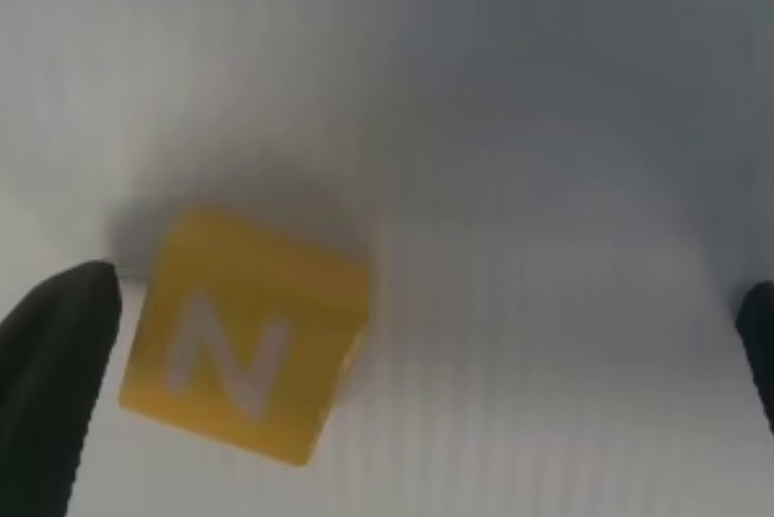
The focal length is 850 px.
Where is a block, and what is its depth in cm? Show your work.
Pixel: (255, 305)
Edges: (210, 436), (282, 235)
Size in pixels = √((282 − 210)² + (436 − 235)²) = 214 px
True size ≈ 3.1 cm
Depth = focal length × true size ÷ size in pixels = 850 × 3.1 ÷ 214 = 12.3 cm
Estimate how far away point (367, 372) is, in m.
0.14
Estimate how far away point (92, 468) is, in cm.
14.9
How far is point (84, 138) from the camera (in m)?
0.12
